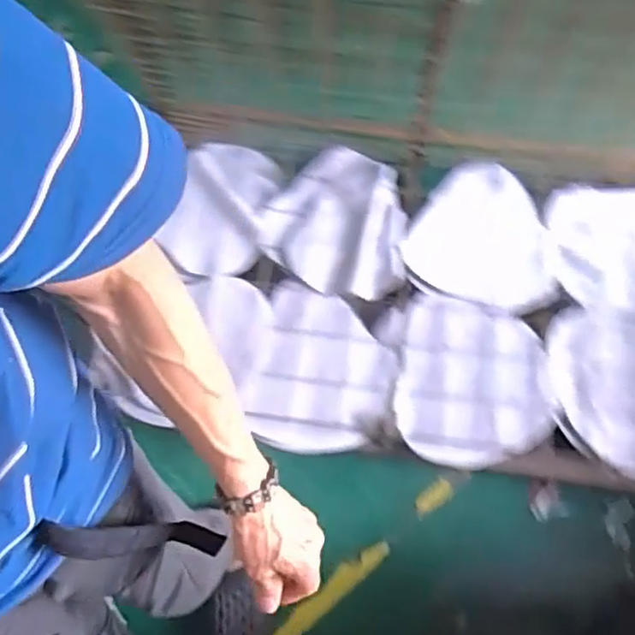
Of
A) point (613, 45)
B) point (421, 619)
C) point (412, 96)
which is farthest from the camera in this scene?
point (421, 619)

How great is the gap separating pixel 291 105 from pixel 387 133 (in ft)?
0.900

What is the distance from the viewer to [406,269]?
140.1 cm

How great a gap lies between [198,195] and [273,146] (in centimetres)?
25.8

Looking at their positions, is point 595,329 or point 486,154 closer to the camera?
point 595,329

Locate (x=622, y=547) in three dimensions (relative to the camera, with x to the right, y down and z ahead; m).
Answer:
(0.609, 0.458, 1.317)

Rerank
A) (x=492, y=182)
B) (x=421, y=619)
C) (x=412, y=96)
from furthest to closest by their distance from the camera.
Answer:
1. (x=492, y=182)
2. (x=421, y=619)
3. (x=412, y=96)

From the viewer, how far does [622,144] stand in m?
1.347

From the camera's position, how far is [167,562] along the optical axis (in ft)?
2.520

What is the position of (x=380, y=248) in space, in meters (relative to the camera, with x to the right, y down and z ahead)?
(0.135, -0.148, 1.422)

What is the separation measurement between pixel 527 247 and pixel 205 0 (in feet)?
2.692

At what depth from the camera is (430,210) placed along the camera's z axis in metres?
1.458

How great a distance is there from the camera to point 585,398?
1.287 m

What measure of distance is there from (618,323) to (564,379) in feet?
0.600

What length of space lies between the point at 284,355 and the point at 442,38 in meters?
0.648

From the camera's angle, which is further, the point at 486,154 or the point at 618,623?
the point at 486,154

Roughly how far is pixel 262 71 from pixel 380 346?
57.4 cm

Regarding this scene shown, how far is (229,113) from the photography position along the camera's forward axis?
61.36 inches

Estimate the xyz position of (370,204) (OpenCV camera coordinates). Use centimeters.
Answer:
(11.7, -25.2, 147.0)

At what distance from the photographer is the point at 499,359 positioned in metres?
1.325

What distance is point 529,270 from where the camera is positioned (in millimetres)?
1406

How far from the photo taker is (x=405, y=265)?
4.605 feet

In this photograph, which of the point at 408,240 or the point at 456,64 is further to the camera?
the point at 408,240
